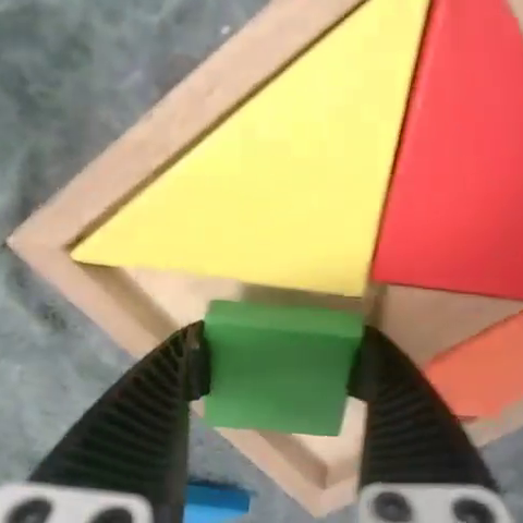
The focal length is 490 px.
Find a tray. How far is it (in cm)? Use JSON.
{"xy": [112, 196], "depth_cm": 11.3}
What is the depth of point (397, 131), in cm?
10.5
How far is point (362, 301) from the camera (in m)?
0.13
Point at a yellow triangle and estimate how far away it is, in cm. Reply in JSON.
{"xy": [265, 185], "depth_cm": 11.0}
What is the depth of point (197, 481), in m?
0.17
